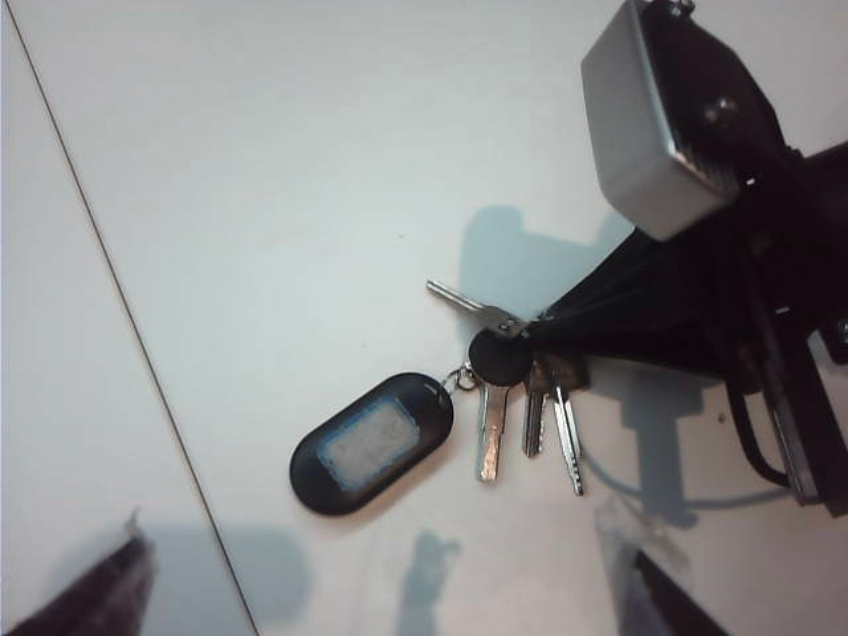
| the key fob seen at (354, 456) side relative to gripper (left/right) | left |
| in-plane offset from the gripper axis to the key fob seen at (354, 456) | 22 millimetres to the left, 75 millimetres down |
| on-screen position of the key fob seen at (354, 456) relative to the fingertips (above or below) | above |
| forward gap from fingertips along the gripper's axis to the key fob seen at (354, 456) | 107 millimetres |
